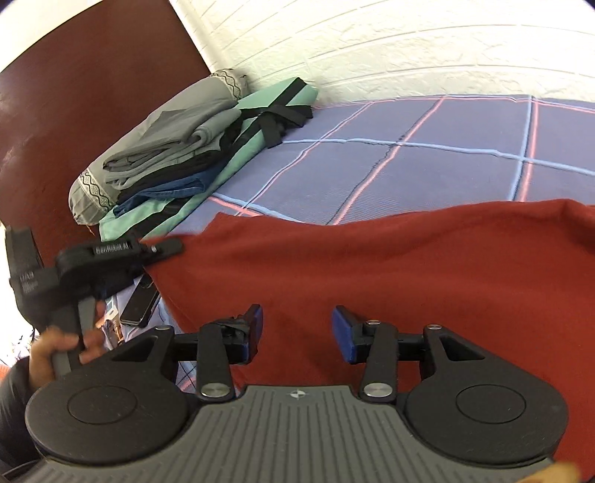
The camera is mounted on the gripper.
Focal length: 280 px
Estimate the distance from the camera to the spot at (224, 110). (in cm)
48.4 cm
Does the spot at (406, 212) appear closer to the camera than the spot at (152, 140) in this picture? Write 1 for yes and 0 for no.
1
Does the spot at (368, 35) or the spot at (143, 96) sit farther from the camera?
The spot at (143, 96)
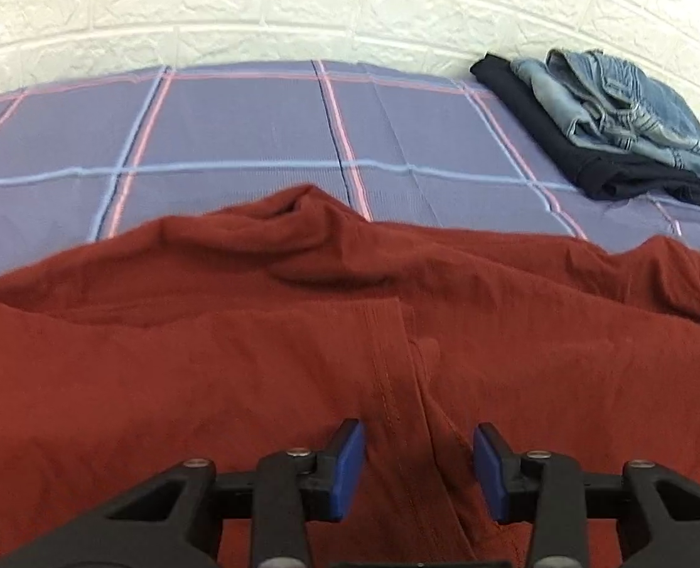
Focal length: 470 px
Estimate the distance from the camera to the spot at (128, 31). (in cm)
40.1 cm
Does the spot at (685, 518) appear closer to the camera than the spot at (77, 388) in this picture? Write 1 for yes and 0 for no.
1
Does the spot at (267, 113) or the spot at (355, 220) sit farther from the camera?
The spot at (267, 113)
